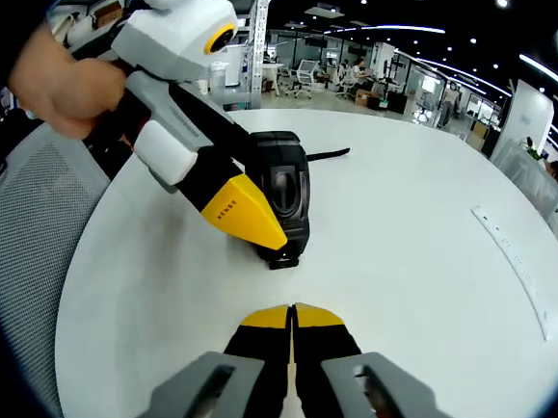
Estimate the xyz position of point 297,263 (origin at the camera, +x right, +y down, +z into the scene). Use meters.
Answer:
(0.014, 0.044, 0.160)

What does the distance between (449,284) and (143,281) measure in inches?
11.25

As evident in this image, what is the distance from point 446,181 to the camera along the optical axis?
0.286 metres

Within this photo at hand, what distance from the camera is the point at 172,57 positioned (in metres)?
0.082

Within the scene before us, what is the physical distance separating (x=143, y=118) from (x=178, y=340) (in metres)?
0.139

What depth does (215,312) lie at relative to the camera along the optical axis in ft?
0.425

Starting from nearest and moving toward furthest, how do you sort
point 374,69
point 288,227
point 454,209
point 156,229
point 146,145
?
point 146,145, point 288,227, point 156,229, point 454,209, point 374,69

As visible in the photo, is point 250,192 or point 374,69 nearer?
point 250,192

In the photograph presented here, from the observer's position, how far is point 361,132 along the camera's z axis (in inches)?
15.99

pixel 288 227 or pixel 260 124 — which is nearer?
pixel 288 227

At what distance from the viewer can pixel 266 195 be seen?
0.438 ft

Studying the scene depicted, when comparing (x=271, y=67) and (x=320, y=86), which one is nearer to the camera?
(x=271, y=67)

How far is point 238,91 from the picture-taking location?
88.5 cm

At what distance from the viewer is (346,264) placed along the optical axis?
164 mm

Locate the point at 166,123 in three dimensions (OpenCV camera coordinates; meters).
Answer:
(-0.052, -0.038, 0.076)

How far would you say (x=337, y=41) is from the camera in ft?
13.270

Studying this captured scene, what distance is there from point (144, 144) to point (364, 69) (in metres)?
5.782

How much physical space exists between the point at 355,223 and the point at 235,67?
109.5 cm

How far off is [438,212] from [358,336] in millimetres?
211

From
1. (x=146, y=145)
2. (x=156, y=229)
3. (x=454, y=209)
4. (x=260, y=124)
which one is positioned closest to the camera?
(x=146, y=145)

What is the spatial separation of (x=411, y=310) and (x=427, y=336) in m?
0.029

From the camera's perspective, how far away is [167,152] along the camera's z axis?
0.076 meters

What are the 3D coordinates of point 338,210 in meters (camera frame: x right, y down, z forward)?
(0.064, 0.002, 0.214)
